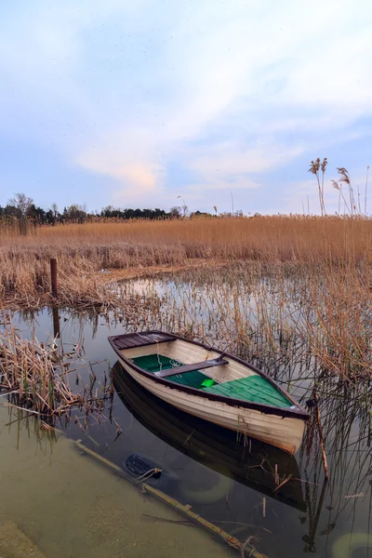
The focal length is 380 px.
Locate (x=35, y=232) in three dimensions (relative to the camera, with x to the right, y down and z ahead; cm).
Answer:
(-617, -189, 1578)

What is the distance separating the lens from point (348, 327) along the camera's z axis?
391cm

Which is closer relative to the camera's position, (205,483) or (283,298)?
(205,483)

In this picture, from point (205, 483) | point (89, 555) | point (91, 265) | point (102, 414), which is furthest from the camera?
point (91, 265)

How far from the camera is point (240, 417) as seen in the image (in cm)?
293

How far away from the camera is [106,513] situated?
7.73 ft

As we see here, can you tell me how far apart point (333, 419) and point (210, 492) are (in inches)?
58.4

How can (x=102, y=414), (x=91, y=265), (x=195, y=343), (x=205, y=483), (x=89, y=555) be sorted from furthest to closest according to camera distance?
(x=91, y=265)
(x=195, y=343)
(x=102, y=414)
(x=205, y=483)
(x=89, y=555)

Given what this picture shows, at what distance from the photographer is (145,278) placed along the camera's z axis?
10352mm

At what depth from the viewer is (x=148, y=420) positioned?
3.58m

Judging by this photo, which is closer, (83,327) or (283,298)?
(283,298)

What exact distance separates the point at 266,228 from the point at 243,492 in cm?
1045

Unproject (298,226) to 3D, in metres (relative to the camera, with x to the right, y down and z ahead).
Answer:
(3.26, -1.51, 11.06)

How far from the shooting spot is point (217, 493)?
8.40ft

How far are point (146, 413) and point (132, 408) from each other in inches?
6.8

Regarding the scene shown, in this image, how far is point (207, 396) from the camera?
10.2 feet

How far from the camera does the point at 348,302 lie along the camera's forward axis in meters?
3.91

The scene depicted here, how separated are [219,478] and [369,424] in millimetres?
1488

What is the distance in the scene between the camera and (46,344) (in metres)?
5.52

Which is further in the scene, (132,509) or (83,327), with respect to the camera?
(83,327)

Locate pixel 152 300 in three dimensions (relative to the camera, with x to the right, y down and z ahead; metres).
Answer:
(-0.64, 0.42, 7.40)

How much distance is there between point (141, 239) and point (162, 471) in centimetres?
1261

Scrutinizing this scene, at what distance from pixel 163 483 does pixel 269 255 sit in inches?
314
